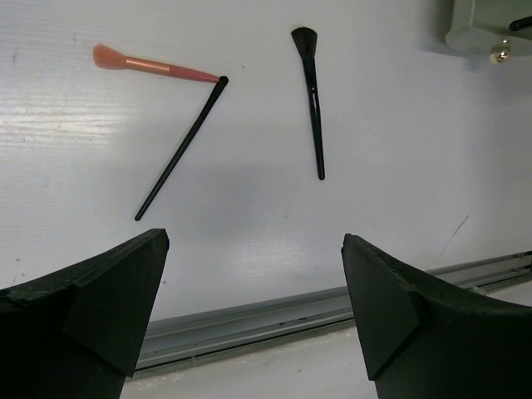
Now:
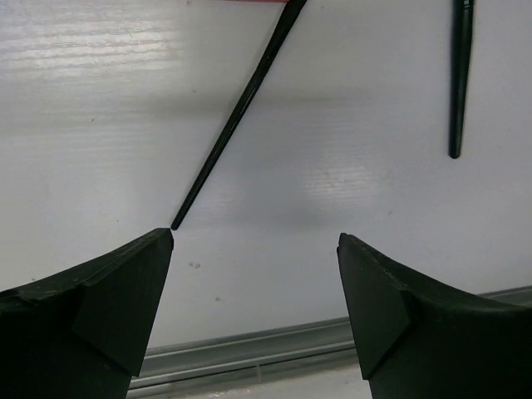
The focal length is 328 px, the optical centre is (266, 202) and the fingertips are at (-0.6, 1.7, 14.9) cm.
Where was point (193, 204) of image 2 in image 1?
[153, 201]
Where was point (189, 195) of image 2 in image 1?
[150, 194]
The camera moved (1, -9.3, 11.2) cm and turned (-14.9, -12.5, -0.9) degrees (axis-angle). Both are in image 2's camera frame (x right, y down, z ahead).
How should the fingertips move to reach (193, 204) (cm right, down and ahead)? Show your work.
Match in image 1: (153, 201)
Lens distortion: small
With the camera's turn undone = (153, 201) rotated by (14.9, 12.5, 0.9) degrees = (227, 114)
Disparity in y = 114 - 204 = -90 px
Pixels from centre = 114 - 202 = -88 px
Depth = (focal length · move down - pixels from centre · move ahead) / disparity = (328 · (-9.3) - (-88) · 11.2) / (-90) = (-3050.4 - (-985.6)) / (-90) = -2064.8 / (-90) = 22.9 cm
Right of the camera = (x - centre x) · depth / focal length = (193 - 266) · 22.9 / 328 = -5.1 cm
Down from the camera = (y - centre y) · depth / focal length = (204 - 202) · 22.9 / 328 = 0.1 cm
From the fingertips = (right, down, depth) - fingertips = (-5.1, 0.1, 22.9) - (-0.6, 1.7, 14.9) = (-4.5, -1.6, 8.0) cm
Between the fingers? no
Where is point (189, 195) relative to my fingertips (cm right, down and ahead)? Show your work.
Match in image 1: (150, 194)
Lens distortion: small
With the camera's turn undone = (150, 194) rotated by (14.9, 12.5, 0.9) degrees = (224, 107)
Disparity in y = 107 - 195 = -88 px
Pixels from centre = 107 - 202 = -95 px
Depth = (focal length · move down - pixels from centre · move ahead) / disparity = (328 · (-9.3) - (-95) · 11.2) / (-88) = (-3050.4 - (-1064)) / (-88) = -1986.4 / (-88) = 22.6 cm
Right of the camera = (x - centre x) · depth / focal length = (189 - 266) · 22.6 / 328 = -5.3 cm
Down from the camera = (y - centre y) · depth / focal length = (195 - 202) · 22.6 / 328 = -0.5 cm
From the fingertips = (right, down, depth) - fingertips = (-5.3, -0.5, 22.6) - (-0.6, 1.7, 14.9) = (-4.7, -2.2, 7.7) cm
Between the fingers? no
